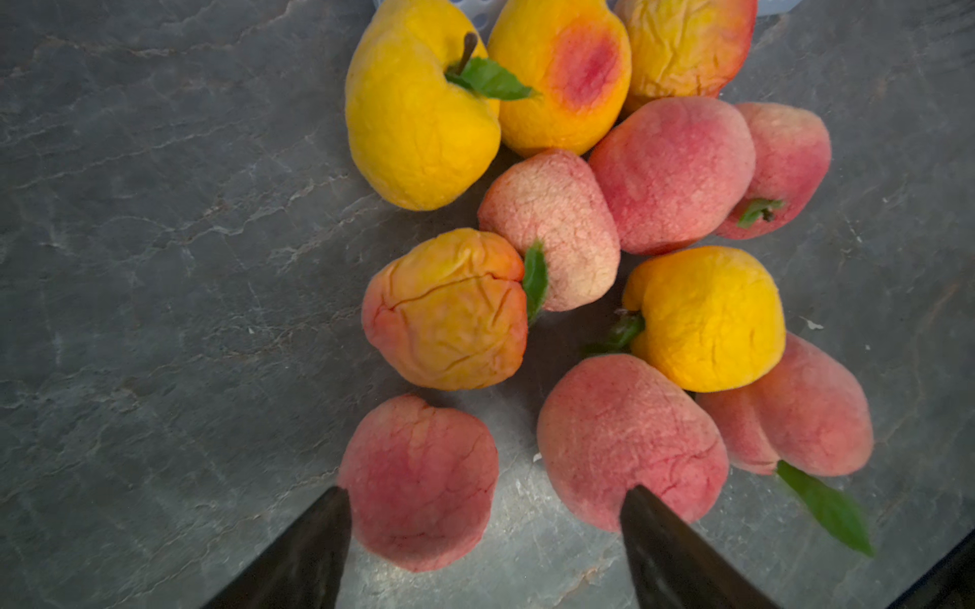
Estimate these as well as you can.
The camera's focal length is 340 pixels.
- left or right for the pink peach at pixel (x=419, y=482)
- That's left.
